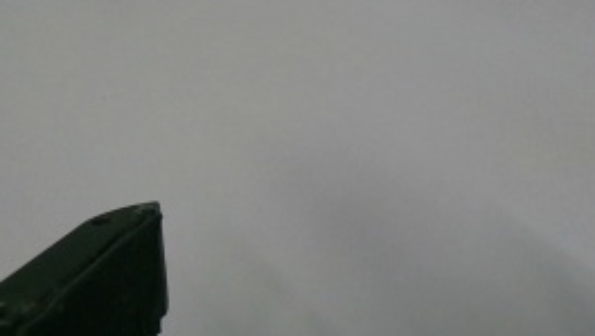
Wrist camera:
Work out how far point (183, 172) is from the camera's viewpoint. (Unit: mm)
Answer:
180 millimetres
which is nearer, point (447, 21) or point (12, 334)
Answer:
point (12, 334)
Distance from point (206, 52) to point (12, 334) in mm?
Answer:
182 millimetres
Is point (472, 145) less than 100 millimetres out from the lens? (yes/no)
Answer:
no
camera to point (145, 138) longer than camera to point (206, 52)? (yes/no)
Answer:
no
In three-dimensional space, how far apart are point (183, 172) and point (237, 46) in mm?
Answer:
75 millimetres
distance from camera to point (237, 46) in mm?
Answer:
227 millimetres
